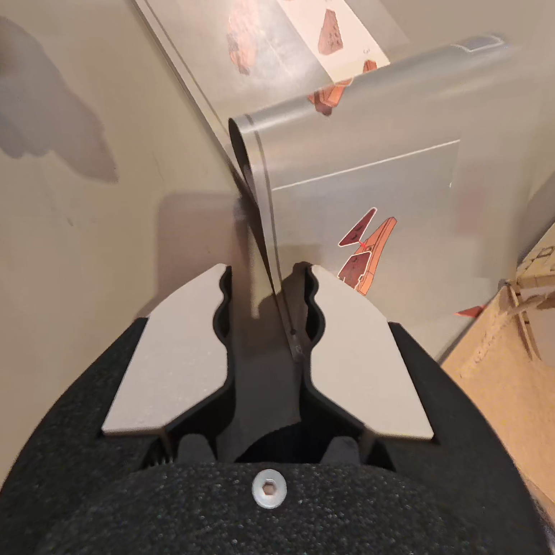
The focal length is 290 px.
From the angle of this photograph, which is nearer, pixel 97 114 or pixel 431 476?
pixel 431 476

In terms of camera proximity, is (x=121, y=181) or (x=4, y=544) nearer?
(x=4, y=544)

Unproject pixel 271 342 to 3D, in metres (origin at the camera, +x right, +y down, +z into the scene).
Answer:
(-0.003, 0.035, 0.150)

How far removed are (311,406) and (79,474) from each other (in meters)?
0.05

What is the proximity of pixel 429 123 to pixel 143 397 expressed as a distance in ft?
0.49

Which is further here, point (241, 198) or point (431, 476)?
point (241, 198)

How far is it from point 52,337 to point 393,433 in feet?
0.51

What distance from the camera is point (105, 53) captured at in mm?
163

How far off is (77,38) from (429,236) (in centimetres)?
22.2

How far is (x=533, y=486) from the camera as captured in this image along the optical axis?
0.458 ft

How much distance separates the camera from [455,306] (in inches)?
6.35

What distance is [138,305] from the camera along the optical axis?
5.72 inches

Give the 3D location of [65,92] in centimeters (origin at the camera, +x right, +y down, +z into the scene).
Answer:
(-11.5, -10.0, 15.8)

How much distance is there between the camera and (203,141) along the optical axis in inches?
6.38

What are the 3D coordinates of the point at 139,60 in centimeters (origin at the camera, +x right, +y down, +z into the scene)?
(-7.7, -12.1, 16.5)

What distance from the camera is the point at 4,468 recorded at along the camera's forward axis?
127 millimetres

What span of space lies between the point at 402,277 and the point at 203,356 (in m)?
0.12

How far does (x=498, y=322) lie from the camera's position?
0.528ft

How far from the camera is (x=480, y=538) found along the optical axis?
4.4cm

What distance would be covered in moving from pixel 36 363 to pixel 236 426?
102 millimetres

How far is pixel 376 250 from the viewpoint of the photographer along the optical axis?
0.504ft
